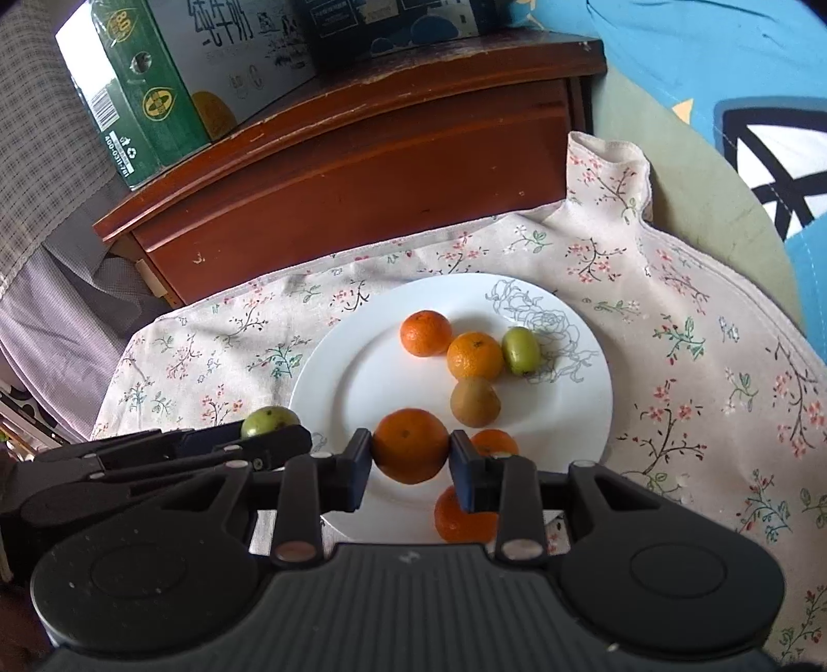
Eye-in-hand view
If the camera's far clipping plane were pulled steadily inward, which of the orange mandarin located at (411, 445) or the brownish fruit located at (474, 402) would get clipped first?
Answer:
the brownish fruit
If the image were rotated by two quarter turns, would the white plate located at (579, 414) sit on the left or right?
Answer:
left
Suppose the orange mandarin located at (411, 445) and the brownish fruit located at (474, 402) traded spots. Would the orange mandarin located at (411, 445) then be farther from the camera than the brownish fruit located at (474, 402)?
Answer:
yes
